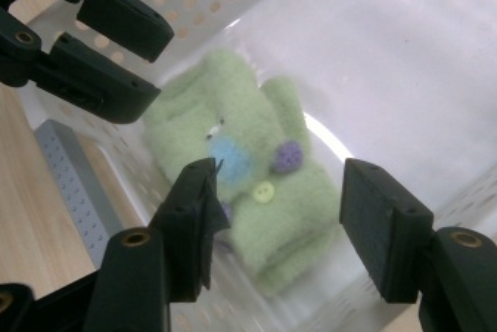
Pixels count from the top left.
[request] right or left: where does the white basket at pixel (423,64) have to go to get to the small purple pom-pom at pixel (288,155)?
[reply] Left
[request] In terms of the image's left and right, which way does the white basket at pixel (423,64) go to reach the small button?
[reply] Left
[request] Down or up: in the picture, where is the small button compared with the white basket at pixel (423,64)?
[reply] Down
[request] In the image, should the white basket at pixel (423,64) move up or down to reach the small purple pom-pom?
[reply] Down
